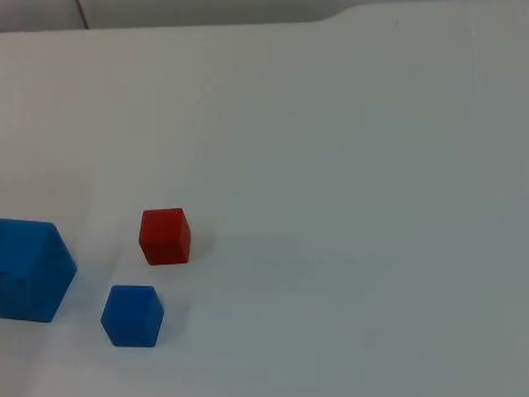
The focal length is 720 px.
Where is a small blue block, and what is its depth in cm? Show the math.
Location: (132, 313)
Edge pixels: (130, 346), (133, 286)
Size in pixels = √((133 - 130)² + (346 - 286)²) = 60 px
Physical size ≈ 4.0 cm
Distance = focal length · physical size / size in pixels = 720 · 4.0 / 60 = 48.0 cm
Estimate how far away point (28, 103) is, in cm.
65.9
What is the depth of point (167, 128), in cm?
62.6
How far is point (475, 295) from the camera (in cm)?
48.7
